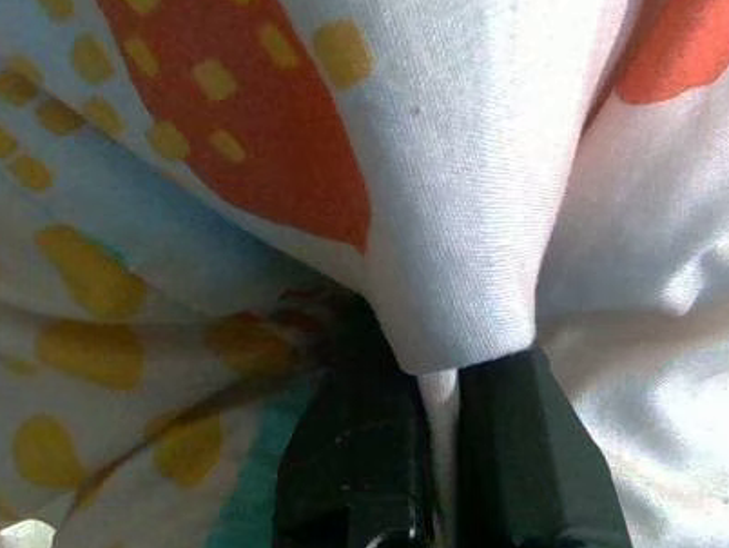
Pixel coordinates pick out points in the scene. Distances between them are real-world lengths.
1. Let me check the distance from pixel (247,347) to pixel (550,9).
From pixel (247,347) to pixel (550,9) it is 6 centimetres.
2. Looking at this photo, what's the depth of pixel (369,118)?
The camera's distance to pixel (369,118) comes out to 6 centimetres.
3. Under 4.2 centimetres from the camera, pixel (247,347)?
no
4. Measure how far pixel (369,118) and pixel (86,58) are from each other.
The distance from pixel (369,118) to pixel (86,58) is 3 centimetres.
